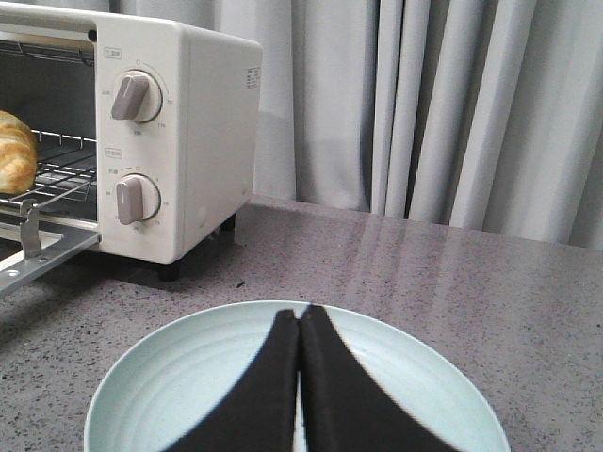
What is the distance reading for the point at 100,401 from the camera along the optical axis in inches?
8.64

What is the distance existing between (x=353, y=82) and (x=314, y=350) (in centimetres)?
61.4

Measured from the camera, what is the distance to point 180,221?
1.190ft

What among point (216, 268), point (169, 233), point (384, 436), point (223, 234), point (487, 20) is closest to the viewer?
point (384, 436)

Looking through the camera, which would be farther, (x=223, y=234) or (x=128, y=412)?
(x=223, y=234)

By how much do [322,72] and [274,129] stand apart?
0.110 meters

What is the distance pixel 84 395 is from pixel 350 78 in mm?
533

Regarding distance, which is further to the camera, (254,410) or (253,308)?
(253,308)

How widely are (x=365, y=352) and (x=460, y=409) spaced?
0.227ft

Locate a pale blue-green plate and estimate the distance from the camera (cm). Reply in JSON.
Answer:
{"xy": [189, 378], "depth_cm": 27.1}

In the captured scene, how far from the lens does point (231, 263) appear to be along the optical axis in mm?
450

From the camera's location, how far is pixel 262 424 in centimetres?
6.7

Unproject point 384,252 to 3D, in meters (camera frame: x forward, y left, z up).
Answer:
(0.524, -0.091, -0.042)

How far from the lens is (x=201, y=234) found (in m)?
0.407

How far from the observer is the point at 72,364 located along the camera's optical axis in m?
0.283

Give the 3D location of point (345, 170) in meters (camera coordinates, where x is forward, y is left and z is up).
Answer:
(0.697, -0.061, 0.068)

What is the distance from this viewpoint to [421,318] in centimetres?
38.6

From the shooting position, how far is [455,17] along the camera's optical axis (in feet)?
2.013
